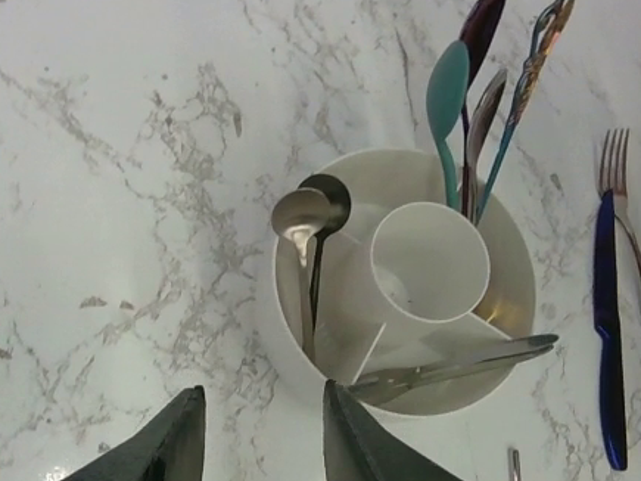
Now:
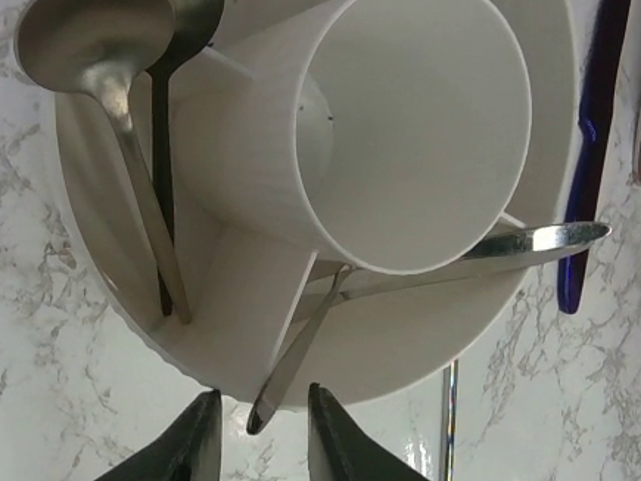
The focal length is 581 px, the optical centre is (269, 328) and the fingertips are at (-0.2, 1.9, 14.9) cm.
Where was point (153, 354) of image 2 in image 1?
[298, 437]
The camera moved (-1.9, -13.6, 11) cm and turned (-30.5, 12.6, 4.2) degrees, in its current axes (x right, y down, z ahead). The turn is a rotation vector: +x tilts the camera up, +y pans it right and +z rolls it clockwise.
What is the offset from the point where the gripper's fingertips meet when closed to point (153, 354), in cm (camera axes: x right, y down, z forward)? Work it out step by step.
Same point in image 1: (298, 437)
Lens distortion: small
With the camera's turn undone = (298, 437) rotated by (30.5, -12.6, -4.2) degrees = (161, 119)
Parallax in y = 119 - 354 = -235 px
Pixels from centre = 119 - 328 = -209 px
Depth = (focal length · move down - pixels from centre · move ahead) / parallax = (581 · (-13.6) - (-209) · 11) / (-235) = (-7901.6 - (-2299)) / (-235) = -5602.6 / (-235) = 23.8 cm
Right of the camera = (x - centre x) · depth / focal length = (153 - 269) · 23.8 / 581 = -4.8 cm
Down from the camera = (y - centre y) · depth / focal length = (354 - 328) · 23.8 / 581 = 1.1 cm
Offset = (right, down, depth) - fingertips = (-4.8, 1.1, 23.8) - (-0.2, 1.9, 14.9) = (-4.6, -0.8, 8.9) cm
Would closing now pinch that exact spot? no
